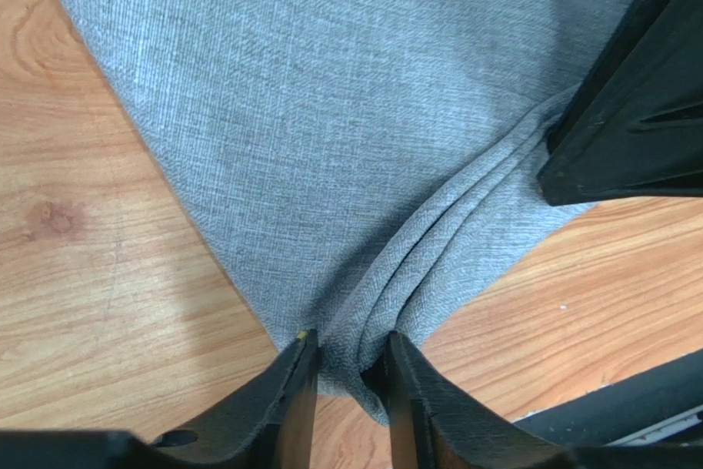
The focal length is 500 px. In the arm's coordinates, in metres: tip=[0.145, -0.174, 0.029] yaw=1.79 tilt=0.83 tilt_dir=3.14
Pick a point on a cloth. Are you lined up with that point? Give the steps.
Cloth: pixel (342, 118)
Where the gripper would land if lowered straight down: (351, 344)
Error right in the image ≈ -0.001 m
Error up in the image ≈ 0.069 m
Image right, in the arm's axes = (cos(yaw), sin(yaw)) = (cos(1.79), sin(1.79)) = (-0.217, 0.976)
Image up, in the arm's axes = (-sin(yaw), cos(yaw)) = (-0.976, -0.217)
Move = error right * image right + error up * image up = -0.001 * (-0.217, 0.976) + 0.069 * (-0.976, -0.217) = (-0.067, -0.016) m
Target = tip + move = (0.145, -0.174) + (-0.067, -0.016) = (0.078, -0.190) m
Length of the move = sqrt((-0.067)^2 + (-0.016)^2) = 0.069 m
Lined up (within 0.02 m)? 0.069 >= 0.02, so no
